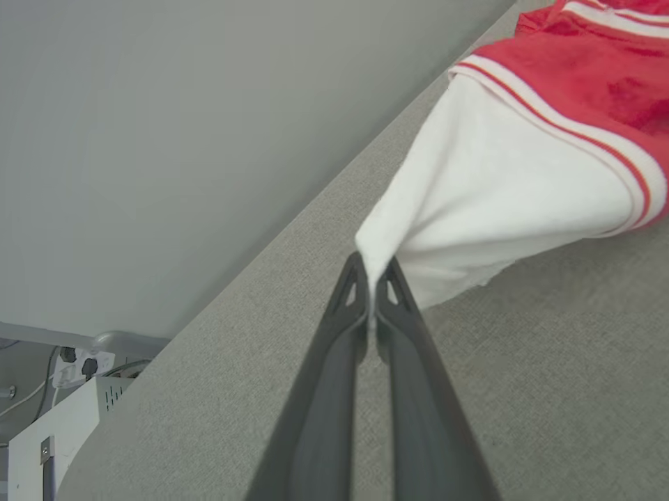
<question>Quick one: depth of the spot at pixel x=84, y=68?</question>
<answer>31.6cm</answer>
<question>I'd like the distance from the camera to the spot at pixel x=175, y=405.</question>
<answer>29.0cm</answer>
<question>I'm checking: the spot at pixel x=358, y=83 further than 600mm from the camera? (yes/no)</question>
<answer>no</answer>
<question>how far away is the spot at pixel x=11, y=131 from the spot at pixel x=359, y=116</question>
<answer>40.5cm</answer>
